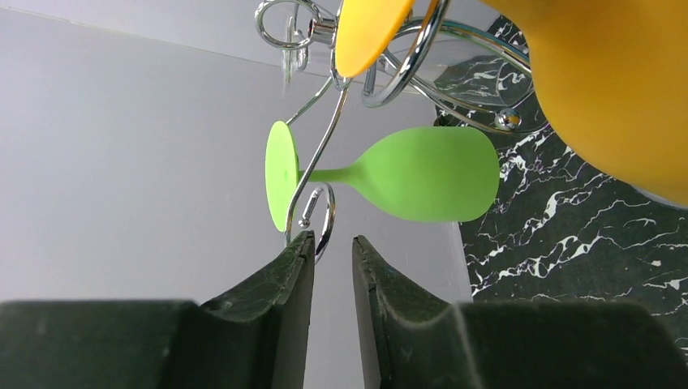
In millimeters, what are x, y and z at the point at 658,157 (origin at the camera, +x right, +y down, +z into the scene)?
(109, -14, 118)

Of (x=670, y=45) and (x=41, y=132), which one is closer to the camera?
(x=670, y=45)

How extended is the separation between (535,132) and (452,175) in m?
0.269

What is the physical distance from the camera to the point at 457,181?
10.29 inches

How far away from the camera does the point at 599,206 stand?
1.205ft

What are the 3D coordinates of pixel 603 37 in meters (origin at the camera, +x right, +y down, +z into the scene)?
(0.080, -0.048, 0.104)

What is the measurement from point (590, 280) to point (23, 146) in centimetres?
69.1

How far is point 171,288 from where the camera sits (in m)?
0.432

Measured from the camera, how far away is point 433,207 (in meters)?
0.266

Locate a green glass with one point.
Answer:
[422, 173]

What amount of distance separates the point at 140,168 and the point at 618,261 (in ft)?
1.887

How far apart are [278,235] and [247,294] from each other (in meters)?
0.426

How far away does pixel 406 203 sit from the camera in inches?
10.40

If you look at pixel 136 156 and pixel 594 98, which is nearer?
pixel 594 98

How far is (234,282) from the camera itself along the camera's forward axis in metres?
0.458

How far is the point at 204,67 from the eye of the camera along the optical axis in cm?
56.8

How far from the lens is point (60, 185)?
43.8cm

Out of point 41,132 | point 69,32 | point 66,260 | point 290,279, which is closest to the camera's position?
point 290,279
